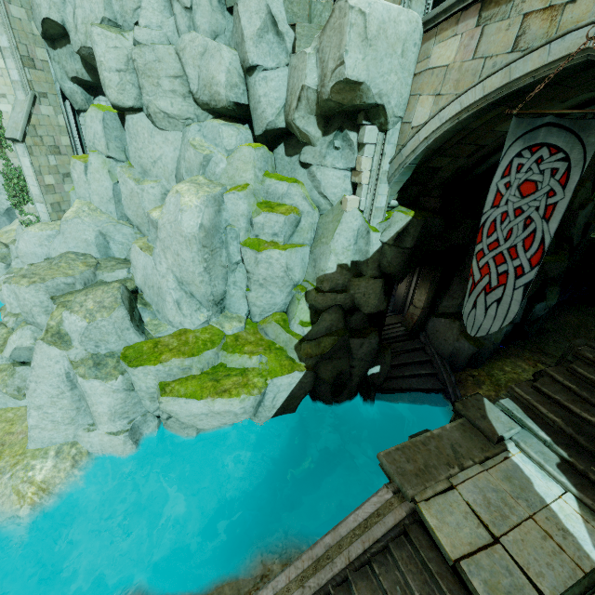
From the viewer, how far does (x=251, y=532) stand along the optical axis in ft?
29.0

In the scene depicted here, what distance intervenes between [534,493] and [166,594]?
8.68 metres

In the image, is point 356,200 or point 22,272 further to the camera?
point 22,272

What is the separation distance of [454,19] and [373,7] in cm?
210

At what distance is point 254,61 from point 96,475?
574 inches

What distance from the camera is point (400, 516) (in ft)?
15.7

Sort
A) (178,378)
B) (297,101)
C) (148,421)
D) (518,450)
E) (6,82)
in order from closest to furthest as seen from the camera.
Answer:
(518,450) → (297,101) → (178,378) → (148,421) → (6,82)

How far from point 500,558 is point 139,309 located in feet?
38.8

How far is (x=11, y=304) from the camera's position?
41.3 feet

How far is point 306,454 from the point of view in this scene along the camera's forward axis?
1141 centimetres

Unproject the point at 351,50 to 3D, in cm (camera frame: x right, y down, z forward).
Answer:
(136, -616, 743)

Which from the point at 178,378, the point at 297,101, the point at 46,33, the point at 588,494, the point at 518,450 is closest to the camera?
the point at 588,494

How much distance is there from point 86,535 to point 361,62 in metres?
15.2

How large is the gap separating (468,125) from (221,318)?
1020cm

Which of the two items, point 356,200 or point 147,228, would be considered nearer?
point 356,200

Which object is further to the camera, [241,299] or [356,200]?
[241,299]

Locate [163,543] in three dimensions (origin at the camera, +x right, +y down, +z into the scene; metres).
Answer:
(-3.93, 7.19, 8.70)

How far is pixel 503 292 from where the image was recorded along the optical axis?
23.1 ft

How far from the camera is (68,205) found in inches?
594

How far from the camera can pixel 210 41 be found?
391 inches

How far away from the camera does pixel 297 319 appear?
1142 centimetres

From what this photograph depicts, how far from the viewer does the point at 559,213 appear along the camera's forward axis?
5.77 meters

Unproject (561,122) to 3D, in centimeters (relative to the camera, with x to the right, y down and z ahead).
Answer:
(485, -321, 546)
